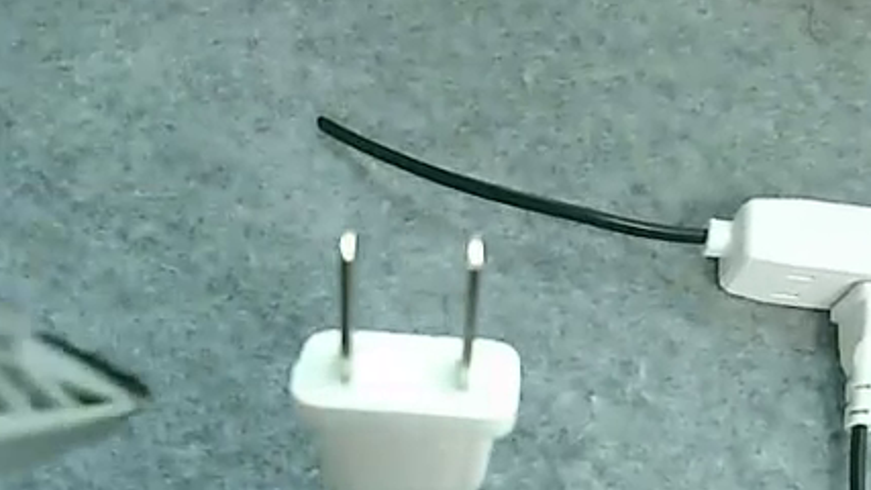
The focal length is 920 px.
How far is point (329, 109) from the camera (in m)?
0.290
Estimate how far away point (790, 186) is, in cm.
29.2
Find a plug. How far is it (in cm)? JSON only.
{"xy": [406, 413], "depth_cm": 9.7}
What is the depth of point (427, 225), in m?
0.273
